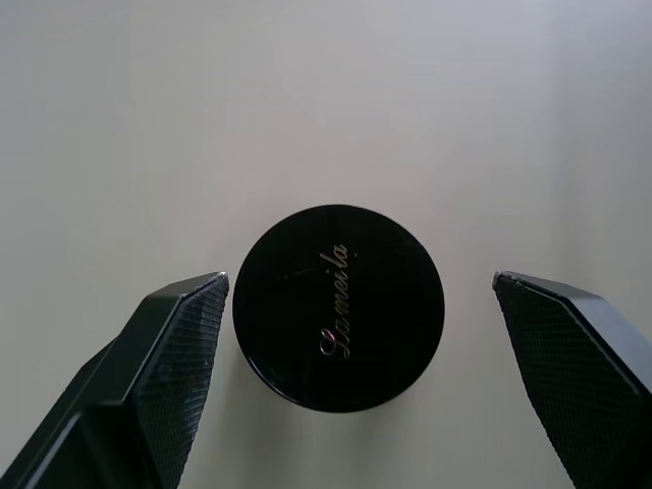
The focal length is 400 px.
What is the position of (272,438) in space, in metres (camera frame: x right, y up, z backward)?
(-0.013, -0.048, -0.098)

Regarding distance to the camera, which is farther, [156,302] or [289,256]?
[289,256]

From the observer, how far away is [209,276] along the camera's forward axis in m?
0.095

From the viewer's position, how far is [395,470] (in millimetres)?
96

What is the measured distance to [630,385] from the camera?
5.6 centimetres

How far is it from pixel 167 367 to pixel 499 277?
75 millimetres

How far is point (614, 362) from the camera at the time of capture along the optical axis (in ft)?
0.196

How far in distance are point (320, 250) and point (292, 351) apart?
0.024 meters

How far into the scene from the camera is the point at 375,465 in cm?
9.8

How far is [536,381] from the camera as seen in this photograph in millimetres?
81

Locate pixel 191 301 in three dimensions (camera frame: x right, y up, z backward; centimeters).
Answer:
(-2.6, -1.1, -7.6)

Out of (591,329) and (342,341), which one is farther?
(342,341)

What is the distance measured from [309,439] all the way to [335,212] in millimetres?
57

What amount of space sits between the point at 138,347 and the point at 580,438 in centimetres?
7.4

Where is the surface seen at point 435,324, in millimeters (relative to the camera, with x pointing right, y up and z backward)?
(24, -18, -89)

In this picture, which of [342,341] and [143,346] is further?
[342,341]

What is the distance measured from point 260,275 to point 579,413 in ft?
0.221

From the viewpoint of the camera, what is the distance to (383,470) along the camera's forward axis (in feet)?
0.318

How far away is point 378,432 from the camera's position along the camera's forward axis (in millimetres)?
99

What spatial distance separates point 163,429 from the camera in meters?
0.063
